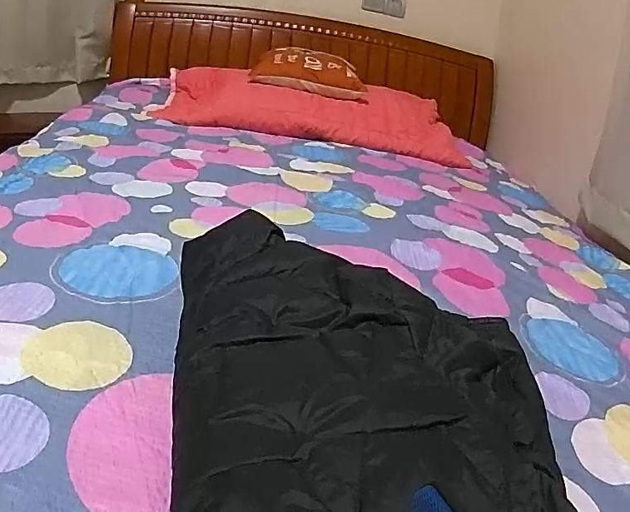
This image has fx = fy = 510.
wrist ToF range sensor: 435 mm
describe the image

A black padded jacket lies on a bed with a colorful dotted bedspread, with a long coral pillow and a small orange cushion by a wooden headboard.

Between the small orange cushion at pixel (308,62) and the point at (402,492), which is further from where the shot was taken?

small orange cushion at pixel (308,62)

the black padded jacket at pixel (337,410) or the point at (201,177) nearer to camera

black padded jacket at pixel (337,410)

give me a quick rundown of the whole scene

It's a bedroom with a bed covered in a grey-blue spread printed with pink, blue, yellow, white and purple circles. A dark padded garment is laid out in the foreground, and a coral pillow with a smaller orange cushion sits at the far end. Behind them is a brown wooden headboard against a pale wall, with light curtains at the sides.

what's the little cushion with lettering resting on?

It's resting on the long coral-red pillow.

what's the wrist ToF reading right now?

435 mm

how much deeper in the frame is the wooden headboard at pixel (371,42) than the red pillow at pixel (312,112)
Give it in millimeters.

348

